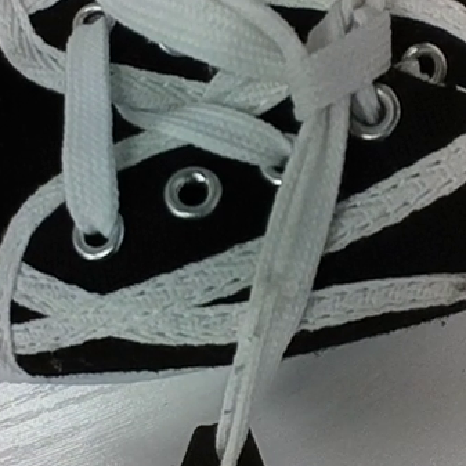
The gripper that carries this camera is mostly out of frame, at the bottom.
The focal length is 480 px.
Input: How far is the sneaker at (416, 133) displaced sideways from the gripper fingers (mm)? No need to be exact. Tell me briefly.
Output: From here, 26 millimetres right.
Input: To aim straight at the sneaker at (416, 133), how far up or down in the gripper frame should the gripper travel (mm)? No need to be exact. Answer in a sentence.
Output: The sneaker at (416, 133) is 70 millimetres up.
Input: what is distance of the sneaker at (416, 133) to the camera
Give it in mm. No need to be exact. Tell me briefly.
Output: Around 60 millimetres.
